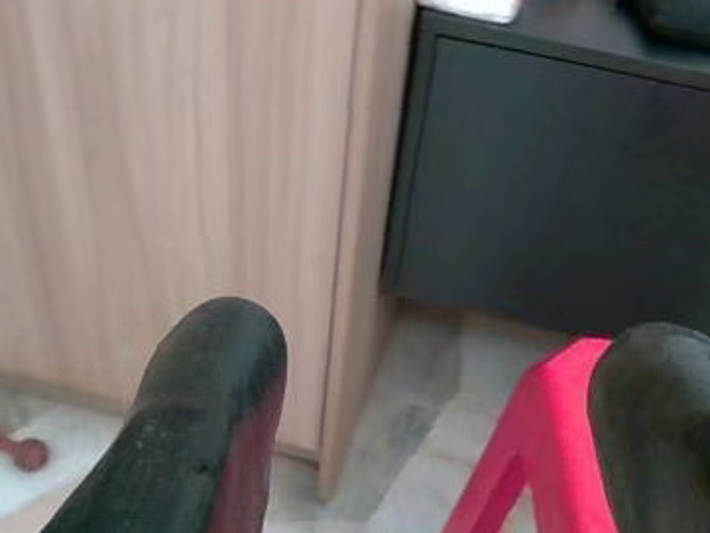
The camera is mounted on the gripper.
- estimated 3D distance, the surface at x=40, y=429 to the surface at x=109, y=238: 343mm
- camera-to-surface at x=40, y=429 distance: 1007mm
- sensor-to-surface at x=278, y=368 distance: 102mm
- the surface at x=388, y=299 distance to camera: 1067mm
